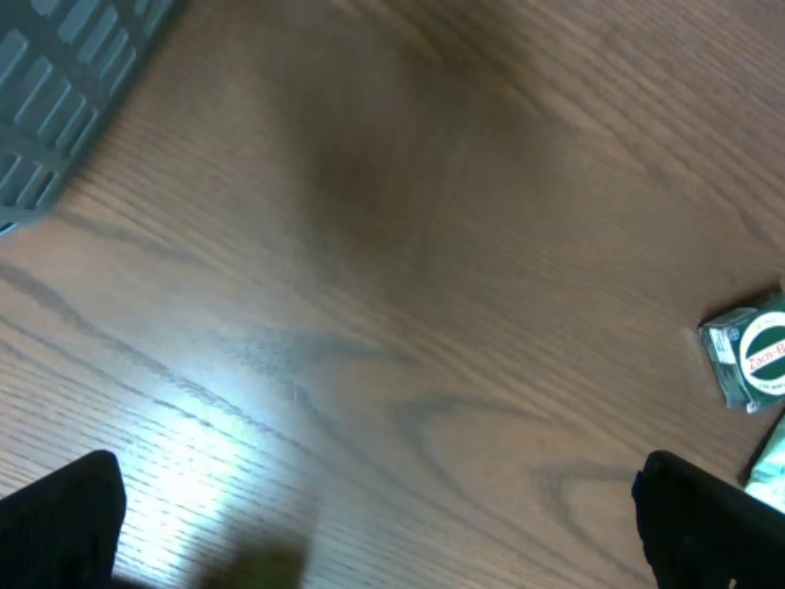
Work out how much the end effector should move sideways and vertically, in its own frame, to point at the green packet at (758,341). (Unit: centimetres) Move 25.6 centimetres to the right and 11.0 centimetres down.
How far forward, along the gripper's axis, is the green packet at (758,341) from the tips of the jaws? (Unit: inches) Around 9.2 inches to go.
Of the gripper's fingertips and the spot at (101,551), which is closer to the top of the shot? The gripper's fingertips are nearer the top of the shot than the spot at (101,551).
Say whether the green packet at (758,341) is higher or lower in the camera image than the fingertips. In the camera image, the green packet at (758,341) appears higher than the fingertips.
